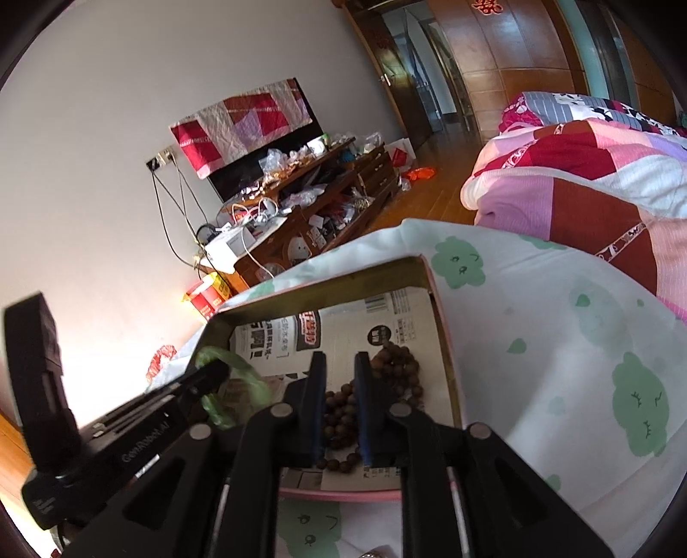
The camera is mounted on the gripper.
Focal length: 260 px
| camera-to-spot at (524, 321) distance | 14 cm |
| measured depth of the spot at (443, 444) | 6 cm |
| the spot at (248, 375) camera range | 17 cm |
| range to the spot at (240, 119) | 116 cm |
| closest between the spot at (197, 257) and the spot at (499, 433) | The spot at (499, 433) |
